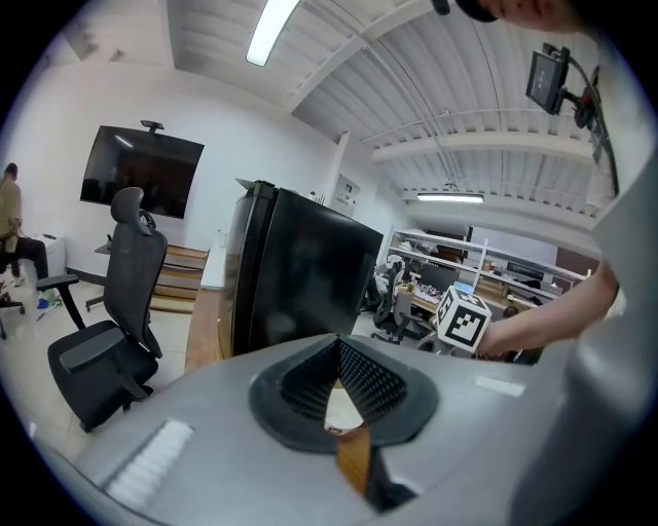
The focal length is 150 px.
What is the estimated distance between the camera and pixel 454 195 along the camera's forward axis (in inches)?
79.29

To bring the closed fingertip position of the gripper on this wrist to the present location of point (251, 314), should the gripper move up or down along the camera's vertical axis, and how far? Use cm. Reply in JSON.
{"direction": "down", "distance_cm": 5.0}

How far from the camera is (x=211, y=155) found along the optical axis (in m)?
1.267

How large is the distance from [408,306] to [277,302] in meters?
1.535

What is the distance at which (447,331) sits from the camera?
0.194 m

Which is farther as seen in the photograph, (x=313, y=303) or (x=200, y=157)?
(x=200, y=157)

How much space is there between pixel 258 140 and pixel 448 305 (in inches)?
89.68

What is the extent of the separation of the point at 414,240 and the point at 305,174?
3.083 m

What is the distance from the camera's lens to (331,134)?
6.696ft

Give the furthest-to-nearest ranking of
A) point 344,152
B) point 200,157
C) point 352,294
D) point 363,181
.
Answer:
1. point 363,181
2. point 344,152
3. point 200,157
4. point 352,294

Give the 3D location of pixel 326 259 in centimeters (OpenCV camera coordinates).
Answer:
(-1.0, -0.3, 34.3)

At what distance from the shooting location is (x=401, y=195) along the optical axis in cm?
348.0

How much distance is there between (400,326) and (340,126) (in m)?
2.799

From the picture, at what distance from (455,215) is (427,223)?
4.169 ft

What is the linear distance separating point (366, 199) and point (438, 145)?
4.435 ft

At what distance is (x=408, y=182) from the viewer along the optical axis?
298.6cm

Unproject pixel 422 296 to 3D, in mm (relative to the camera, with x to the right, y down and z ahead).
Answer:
(1350, 528, 2088)

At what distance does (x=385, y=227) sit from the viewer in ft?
10.859

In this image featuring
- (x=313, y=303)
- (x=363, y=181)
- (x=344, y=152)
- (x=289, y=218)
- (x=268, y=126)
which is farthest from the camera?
(x=363, y=181)

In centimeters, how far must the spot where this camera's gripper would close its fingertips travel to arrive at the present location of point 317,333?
32.4

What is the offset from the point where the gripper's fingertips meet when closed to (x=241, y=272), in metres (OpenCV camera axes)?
(-0.161, -0.033, 0.134)

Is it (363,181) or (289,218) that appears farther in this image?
(363,181)

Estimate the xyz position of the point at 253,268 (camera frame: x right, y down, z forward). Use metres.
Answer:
(-0.134, 0.013, 0.252)

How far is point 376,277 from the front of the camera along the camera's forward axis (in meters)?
2.499

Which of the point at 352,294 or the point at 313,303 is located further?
the point at 352,294

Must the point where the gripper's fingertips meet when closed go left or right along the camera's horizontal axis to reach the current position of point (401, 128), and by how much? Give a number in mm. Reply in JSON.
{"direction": "right", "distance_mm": 939}

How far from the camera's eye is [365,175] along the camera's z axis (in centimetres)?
234.7
